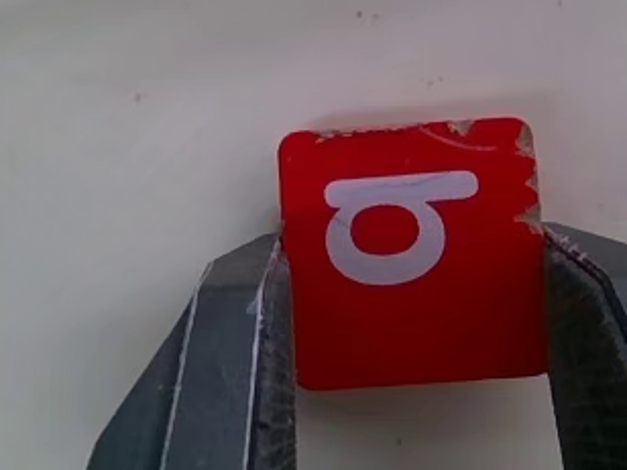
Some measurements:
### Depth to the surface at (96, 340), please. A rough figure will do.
0.11 m.

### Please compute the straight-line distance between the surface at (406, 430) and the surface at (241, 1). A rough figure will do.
0.06 m.

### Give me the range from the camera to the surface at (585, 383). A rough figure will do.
0.08 m.

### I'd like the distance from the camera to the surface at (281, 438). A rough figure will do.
0.08 m.

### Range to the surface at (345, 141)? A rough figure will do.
0.10 m.

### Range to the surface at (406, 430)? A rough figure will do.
0.10 m.

